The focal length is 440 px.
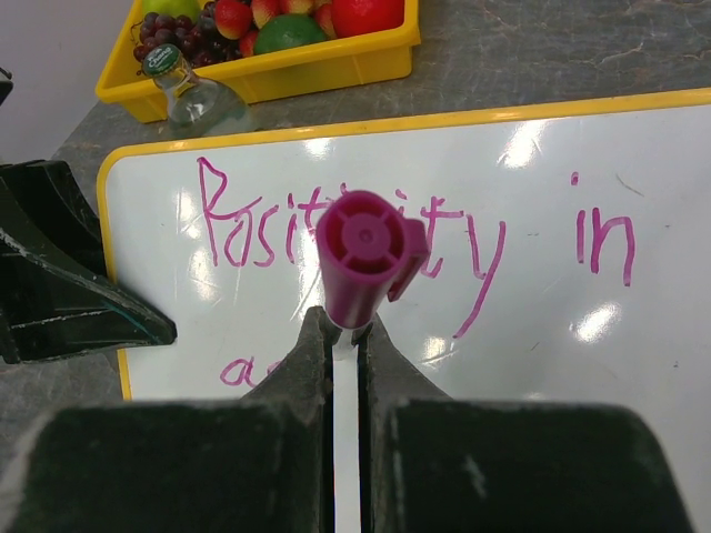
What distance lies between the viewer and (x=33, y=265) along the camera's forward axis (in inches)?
8.95

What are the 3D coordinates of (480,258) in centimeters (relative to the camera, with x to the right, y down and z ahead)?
(5.5, -0.4, 18.8)

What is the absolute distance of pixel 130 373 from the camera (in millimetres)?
267

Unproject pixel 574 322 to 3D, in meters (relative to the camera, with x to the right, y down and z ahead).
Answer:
(0.092, 0.023, 0.179)

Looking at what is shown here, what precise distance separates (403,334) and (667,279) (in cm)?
10.8

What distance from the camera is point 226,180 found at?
0.224 meters

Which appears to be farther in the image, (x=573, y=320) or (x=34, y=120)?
(x=34, y=120)

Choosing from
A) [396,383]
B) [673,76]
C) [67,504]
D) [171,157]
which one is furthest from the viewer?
[673,76]

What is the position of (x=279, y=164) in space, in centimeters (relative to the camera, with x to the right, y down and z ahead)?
(-3.6, -5.0, 21.3)

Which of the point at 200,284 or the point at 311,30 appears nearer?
the point at 200,284

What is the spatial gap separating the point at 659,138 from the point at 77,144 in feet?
2.088

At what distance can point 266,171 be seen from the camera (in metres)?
0.215

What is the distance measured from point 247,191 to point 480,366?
0.464 ft

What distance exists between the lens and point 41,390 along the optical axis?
0.409m

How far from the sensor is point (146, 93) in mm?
478

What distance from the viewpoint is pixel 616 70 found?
38.5cm

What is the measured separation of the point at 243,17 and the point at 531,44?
304 millimetres

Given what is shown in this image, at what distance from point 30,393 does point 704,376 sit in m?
0.514

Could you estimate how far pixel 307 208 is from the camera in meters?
0.211

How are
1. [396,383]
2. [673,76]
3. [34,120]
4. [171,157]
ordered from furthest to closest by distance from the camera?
1. [34,120]
2. [673,76]
3. [171,157]
4. [396,383]

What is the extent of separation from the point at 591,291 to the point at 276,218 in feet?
0.480

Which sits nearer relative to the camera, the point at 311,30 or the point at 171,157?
the point at 171,157

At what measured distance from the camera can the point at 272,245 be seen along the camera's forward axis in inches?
8.69
